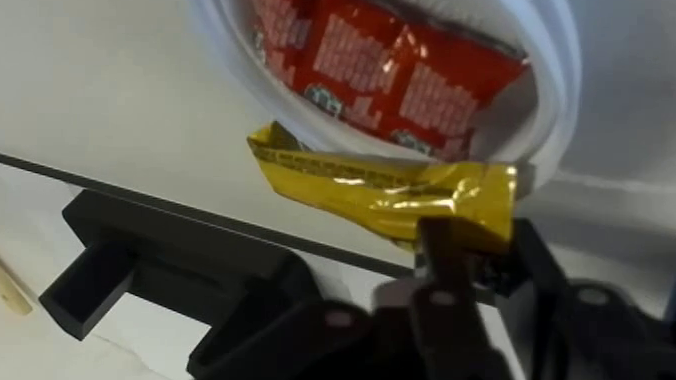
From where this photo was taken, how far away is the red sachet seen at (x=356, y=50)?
16.4 centimetres.
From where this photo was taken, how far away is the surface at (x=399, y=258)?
25.2 centimetres.
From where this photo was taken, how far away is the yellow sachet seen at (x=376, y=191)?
16.8 centimetres.
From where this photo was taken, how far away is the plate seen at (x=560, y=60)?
14.1 centimetres.
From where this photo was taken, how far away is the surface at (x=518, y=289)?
14.8 centimetres.
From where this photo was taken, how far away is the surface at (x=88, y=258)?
34.0 centimetres.
